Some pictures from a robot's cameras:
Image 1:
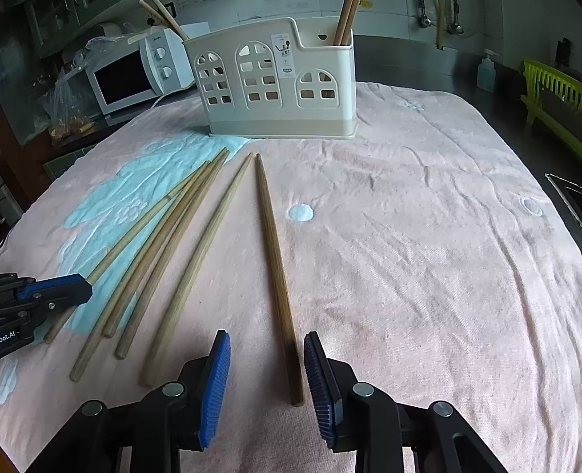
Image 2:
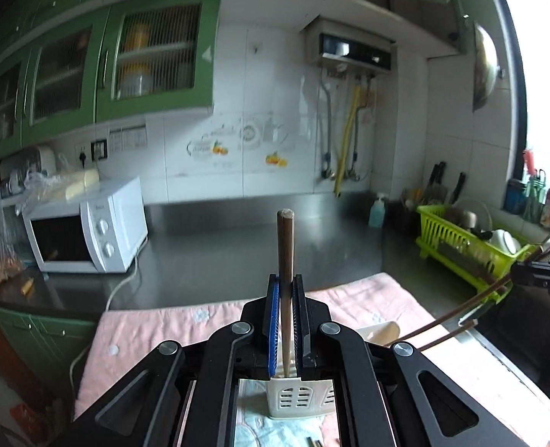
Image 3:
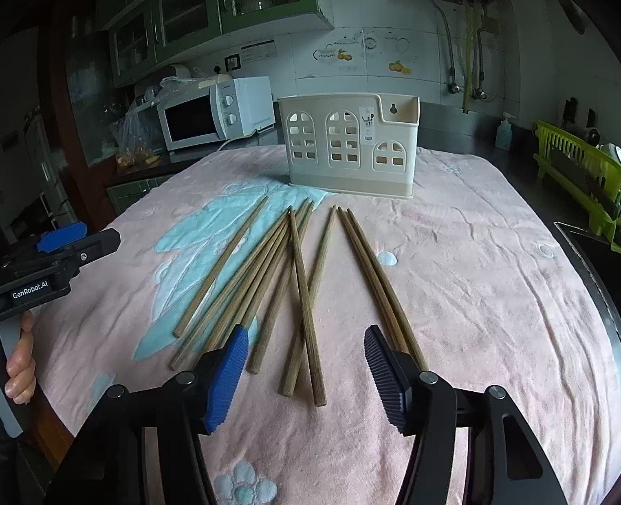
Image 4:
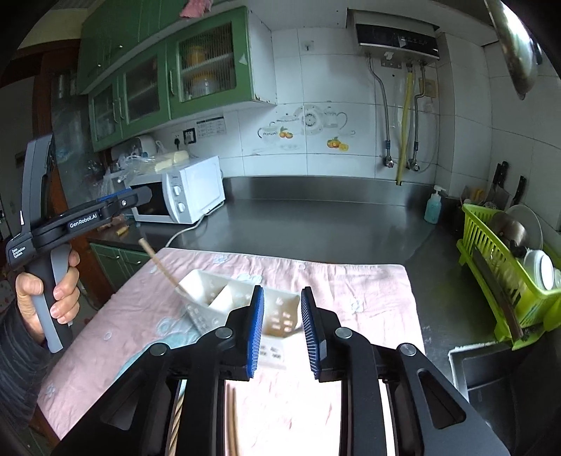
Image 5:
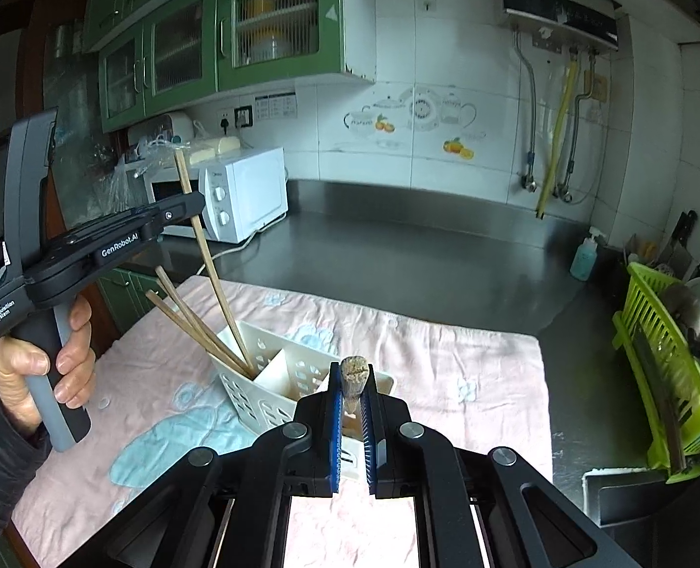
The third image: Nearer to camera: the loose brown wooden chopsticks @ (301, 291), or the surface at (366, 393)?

surface at (366, 393)

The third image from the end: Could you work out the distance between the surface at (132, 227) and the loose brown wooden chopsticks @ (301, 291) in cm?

34.2

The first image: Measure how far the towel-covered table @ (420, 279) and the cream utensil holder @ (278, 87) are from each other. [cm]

23.9

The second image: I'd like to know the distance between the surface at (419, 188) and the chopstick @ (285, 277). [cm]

121.3

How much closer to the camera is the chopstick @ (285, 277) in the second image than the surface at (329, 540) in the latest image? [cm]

12.4

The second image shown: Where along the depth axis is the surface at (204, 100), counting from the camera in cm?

56.2

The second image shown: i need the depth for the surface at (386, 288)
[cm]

57.7

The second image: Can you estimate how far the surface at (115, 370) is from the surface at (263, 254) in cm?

57.9

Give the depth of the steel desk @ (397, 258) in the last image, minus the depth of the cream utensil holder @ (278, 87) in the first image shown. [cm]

51.8

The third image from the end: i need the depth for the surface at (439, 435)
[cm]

4.5

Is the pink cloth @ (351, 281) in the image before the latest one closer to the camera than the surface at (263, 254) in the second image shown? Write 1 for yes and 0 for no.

1

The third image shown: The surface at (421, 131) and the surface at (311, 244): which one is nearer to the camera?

surface at (311, 244)

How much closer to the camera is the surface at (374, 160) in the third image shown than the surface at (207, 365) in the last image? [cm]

13.8

